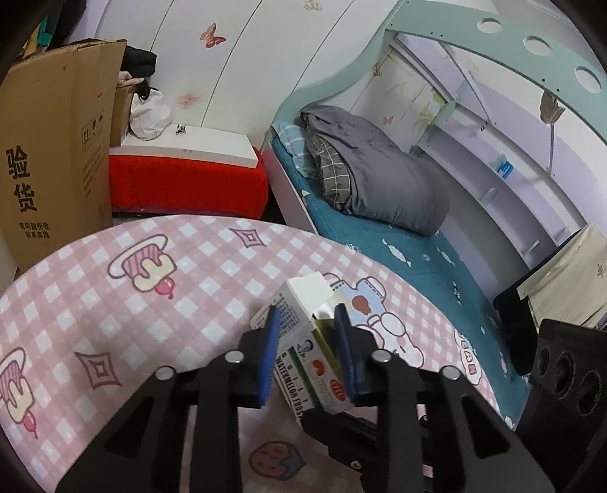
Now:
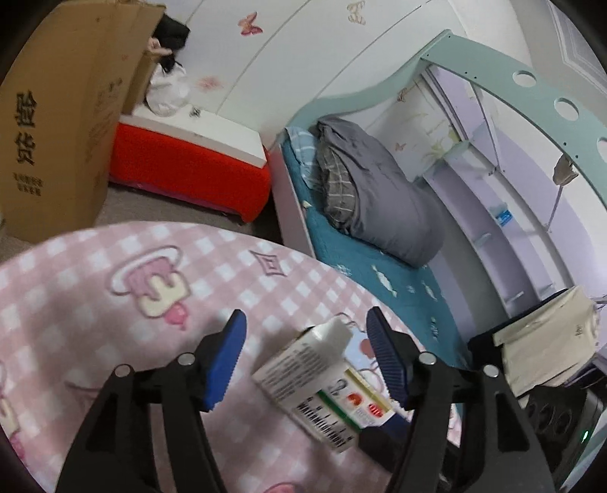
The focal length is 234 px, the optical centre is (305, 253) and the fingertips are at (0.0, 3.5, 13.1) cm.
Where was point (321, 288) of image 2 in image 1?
[304, 252]
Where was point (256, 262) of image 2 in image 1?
[236, 238]
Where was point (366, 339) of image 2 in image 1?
[359, 296]
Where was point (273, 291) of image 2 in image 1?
[253, 259]
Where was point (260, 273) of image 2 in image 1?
[240, 246]
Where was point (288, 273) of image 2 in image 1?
[268, 243]
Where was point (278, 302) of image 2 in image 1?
[259, 268]
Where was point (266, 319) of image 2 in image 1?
[247, 283]
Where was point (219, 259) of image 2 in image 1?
[200, 239]
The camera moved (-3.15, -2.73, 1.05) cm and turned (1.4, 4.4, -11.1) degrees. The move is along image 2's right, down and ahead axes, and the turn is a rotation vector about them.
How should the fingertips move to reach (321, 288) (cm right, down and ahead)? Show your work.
In image 1: (304, 252)
Lens distortion: small
With the camera's turn undone = (304, 252) rotated by (-1.4, -4.4, 11.1) degrees = (286, 256)
Disparity in x = 286 - 321 = -35 px
Pixels from centre = 286 - 305 = -19 px
Depth = (focal length × move right - pixels from centre × move ahead) / disparity = (234 × (-3.15) - (-19) × 1.05) / (-35) = (-737.1 - (-19.95)) / (-35) = -717.15 / (-35) = 20.5 cm
Right of the camera = (x - centre x) × depth / focal length = (321 - 305) × 20.5 / 234 = 1.4 cm
Down from the camera = (y - centre y) × depth / focal length = (288 - 253) × 20.5 / 234 = 3.1 cm
From the fingertips = (right, down, depth) - fingertips = (1.4, 3.1, 20.5) - (0.0, 3.5, 13.1) = (1.4, -0.4, 7.4) cm
Between the fingers? no
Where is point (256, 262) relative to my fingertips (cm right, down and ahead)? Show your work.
In image 1: (236, 238)
Lens distortion: small
With the camera's turn undone = (236, 238) rotated by (-1.4, -4.4, 11.1) degrees = (220, 228)
Disparity in x = 220 - 256 = -36 px
Pixels from centre = 220 - 305 = -85 px
Depth = (focal length × move right - pixels from centre × move ahead) / disparity = (234 × (-3.15) - (-85) × 1.05) / (-36) = (-737.1 - (-89.25)) / (-36) = -647.85 / (-36) = 18.0 cm
Right of the camera = (x - centre x) × depth / focal length = (256 - 305) × 18.0 / 234 = -3.8 cm
Down from the camera = (y - centre y) × depth / focal length = (262 - 253) × 18.0 / 234 = 0.7 cm
From the fingertips = (right, down, depth) - fingertips = (-3.8, 0.7, 18.0) - (0.0, 3.5, 13.1) = (-3.8, -2.8, 4.9) cm
Between the fingers? no
